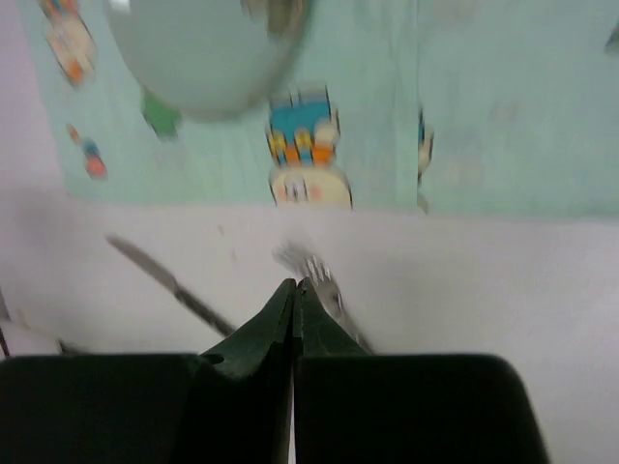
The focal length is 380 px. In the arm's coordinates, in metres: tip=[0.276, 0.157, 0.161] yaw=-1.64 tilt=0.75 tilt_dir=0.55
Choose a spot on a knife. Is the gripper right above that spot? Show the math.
Knife: pixel (128, 248)
Where the gripper would land: (398, 212)
Error right in the picture ≈ -0.300 m
Error up in the picture ≈ -0.071 m
Picture right, in the arm's axes = (cos(yaw), sin(yaw)) = (cos(-1.64), sin(-1.64)) = (-0.069, -0.998)
Picture up, in the arm's axes = (-sin(yaw), cos(yaw)) = (0.998, -0.069)
Move = error right × picture right + error up × picture up = -0.300 × (-0.069, -0.998) + (-0.071) × (0.998, -0.069) = (-0.050, 0.304) m
New position = tip + move = (0.276, 0.157) + (-0.050, 0.304) = (0.226, 0.461) m
Length of the move = √((-0.050)² + 0.304²) = 0.308 m
Lined up (within 0.02 m)? 0.308 ≥ 0.02, so no
